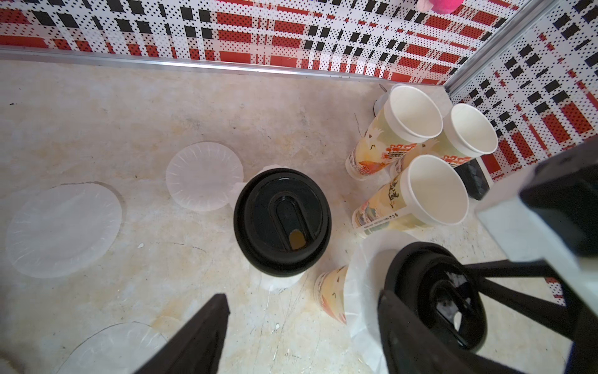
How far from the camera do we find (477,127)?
1.128 ft

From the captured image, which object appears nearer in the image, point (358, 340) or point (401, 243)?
point (358, 340)

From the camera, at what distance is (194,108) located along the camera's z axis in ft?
1.311

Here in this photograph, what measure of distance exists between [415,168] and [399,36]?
42.8 centimetres

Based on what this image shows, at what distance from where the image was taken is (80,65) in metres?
0.370

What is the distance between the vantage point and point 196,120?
15.43 inches

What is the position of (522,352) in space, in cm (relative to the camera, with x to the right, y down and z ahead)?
(41.8, 29.9, 39.8)

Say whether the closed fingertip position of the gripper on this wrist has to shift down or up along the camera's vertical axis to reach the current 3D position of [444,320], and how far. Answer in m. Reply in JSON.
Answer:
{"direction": "down", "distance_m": 0.046}

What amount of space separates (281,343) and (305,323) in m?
0.042

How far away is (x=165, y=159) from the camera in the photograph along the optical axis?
1.148 ft

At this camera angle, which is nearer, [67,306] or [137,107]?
[67,306]

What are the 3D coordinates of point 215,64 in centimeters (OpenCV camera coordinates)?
(-19.3, -25.2, 47.1)

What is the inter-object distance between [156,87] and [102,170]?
17.1cm

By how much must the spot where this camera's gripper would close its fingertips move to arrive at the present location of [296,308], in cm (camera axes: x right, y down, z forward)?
(-0.9, 12.7, 22.6)

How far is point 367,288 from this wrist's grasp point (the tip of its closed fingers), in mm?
113

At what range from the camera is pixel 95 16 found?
0.367m

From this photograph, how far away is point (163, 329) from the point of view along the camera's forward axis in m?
0.270

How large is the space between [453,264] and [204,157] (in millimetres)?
363

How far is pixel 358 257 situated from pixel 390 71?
0.605 m

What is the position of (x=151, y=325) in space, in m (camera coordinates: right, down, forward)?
(-0.193, 0.168, 0.268)

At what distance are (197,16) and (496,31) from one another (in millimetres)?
745

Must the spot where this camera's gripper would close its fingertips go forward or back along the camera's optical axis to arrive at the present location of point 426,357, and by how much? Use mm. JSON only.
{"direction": "back", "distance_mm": 36}

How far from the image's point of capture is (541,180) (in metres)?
0.080

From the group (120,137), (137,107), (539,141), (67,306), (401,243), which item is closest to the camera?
(401,243)

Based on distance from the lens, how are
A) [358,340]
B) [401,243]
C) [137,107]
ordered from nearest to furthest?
[358,340] → [401,243] → [137,107]

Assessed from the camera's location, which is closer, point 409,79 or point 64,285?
point 64,285

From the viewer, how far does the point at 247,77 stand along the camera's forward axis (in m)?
0.464
